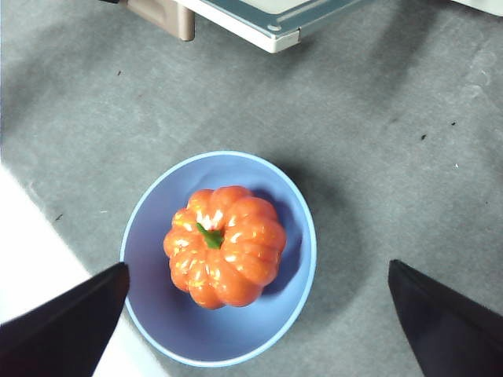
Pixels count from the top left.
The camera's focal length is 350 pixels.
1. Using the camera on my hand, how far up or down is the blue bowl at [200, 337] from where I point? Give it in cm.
down: 10.6 centimetres
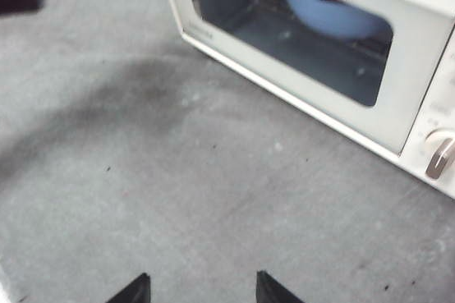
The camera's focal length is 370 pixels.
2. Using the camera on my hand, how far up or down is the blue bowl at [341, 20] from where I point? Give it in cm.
up: 9.3 centimetres
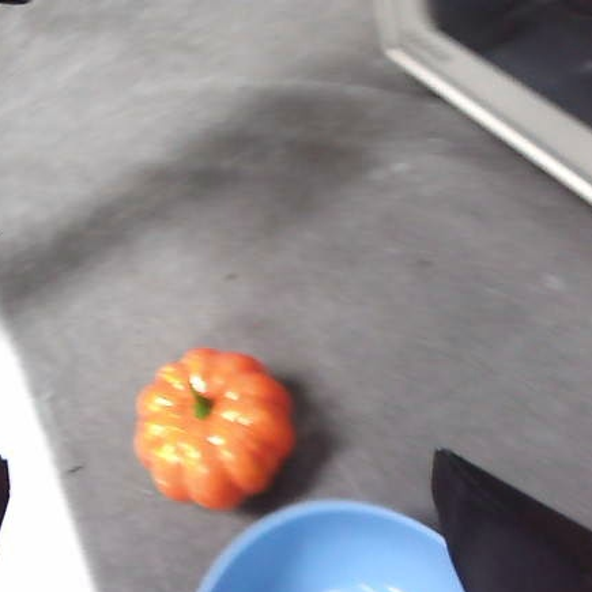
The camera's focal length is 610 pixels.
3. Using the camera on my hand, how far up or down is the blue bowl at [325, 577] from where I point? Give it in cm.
down: 14.4 centimetres
